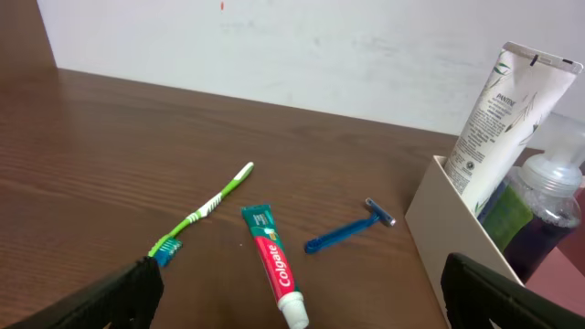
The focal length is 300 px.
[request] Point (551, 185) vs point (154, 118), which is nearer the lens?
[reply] Closer: point (551, 185)
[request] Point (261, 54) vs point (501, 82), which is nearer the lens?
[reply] Closer: point (501, 82)
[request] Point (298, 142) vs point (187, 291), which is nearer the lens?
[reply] Closer: point (187, 291)
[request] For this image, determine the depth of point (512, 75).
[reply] Maybe 0.247 m.
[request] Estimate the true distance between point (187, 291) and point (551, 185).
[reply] Straight line: 0.323 m.
